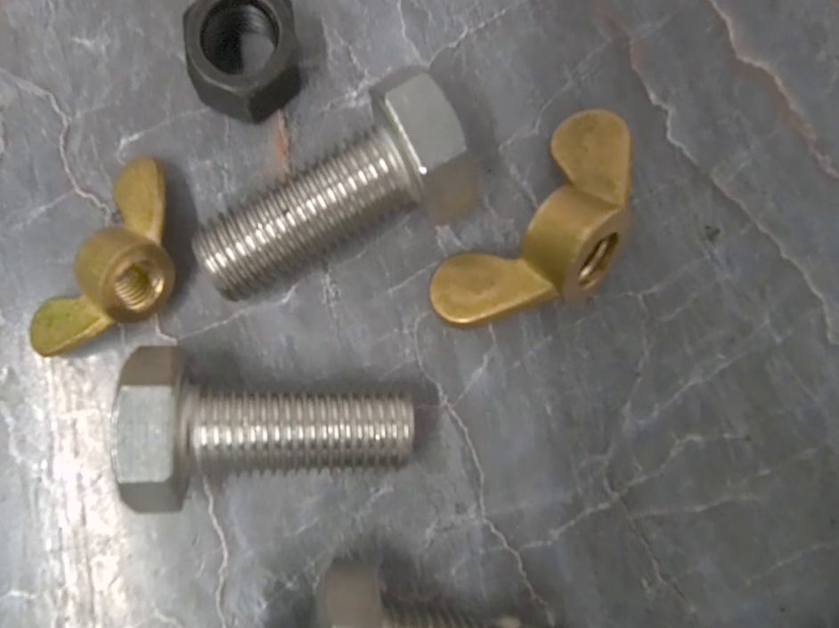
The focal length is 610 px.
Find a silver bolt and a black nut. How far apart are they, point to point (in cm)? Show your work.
Silver bolt: at (405, 163), depth: about 10.3 cm
Black nut: at (239, 18), depth: about 11.7 cm
Gap in the image plane: about 4.3 cm
Depth gap = 11.7 - 10.3 = 1.4 cm
Straight-line distance = sqrt(gap in the image plane^2 + depth gap^2) = sqrt(4.3^2 + 1.4^2) = 4.5 cm
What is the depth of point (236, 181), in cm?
12.1
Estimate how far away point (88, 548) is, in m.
0.12
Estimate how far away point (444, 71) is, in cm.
12.3
